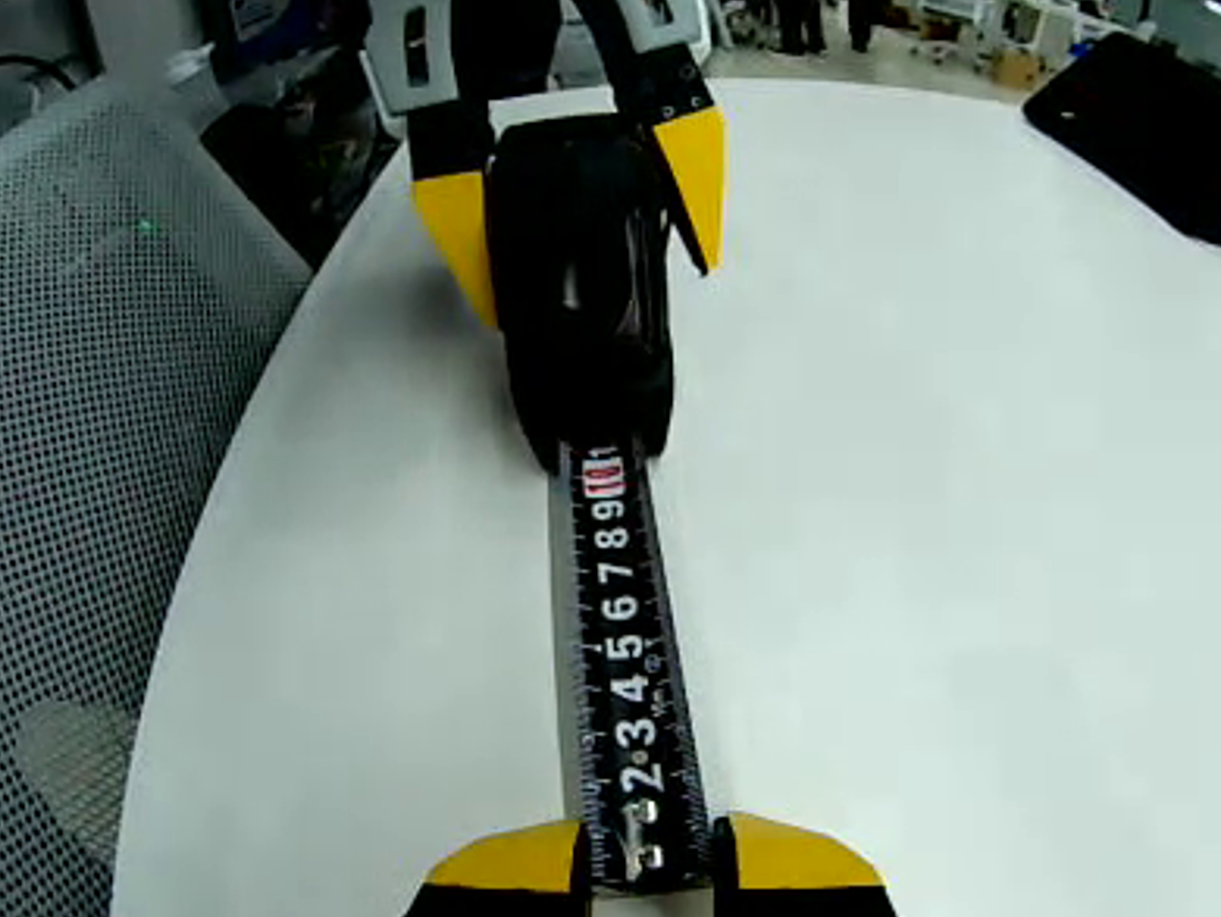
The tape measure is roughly 2.3 cm across.
